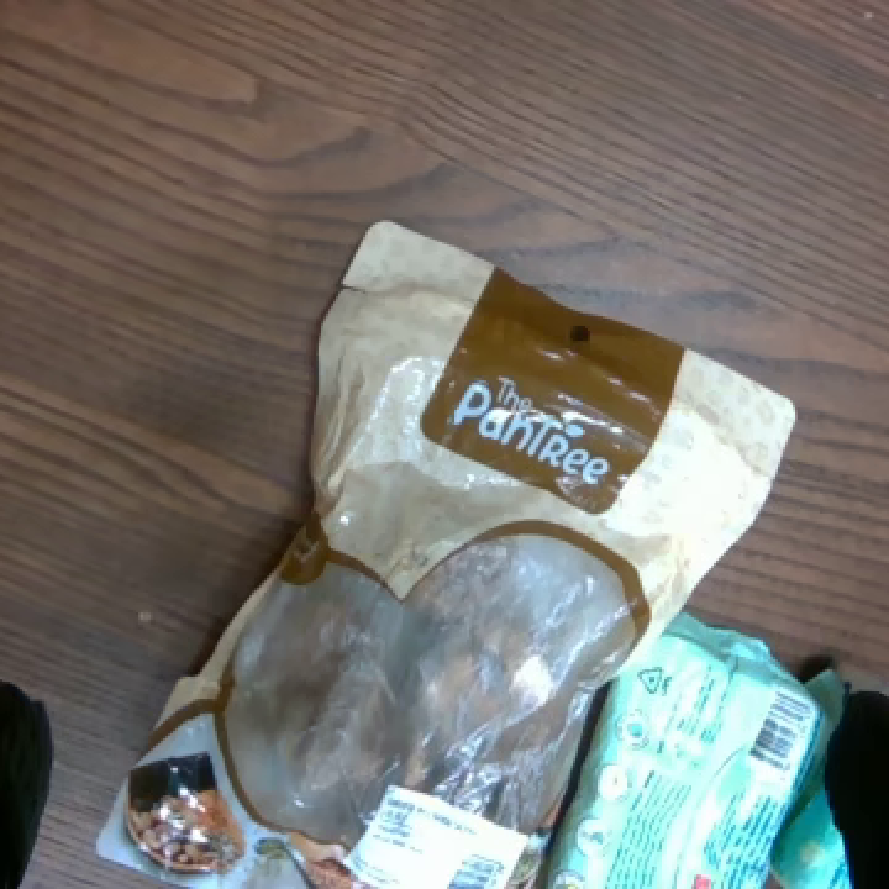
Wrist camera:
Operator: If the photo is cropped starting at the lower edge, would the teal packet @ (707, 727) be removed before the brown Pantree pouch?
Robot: yes
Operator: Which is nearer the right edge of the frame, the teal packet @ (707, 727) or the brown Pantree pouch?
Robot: the teal packet
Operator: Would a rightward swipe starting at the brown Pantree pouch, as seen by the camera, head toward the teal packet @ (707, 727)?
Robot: yes
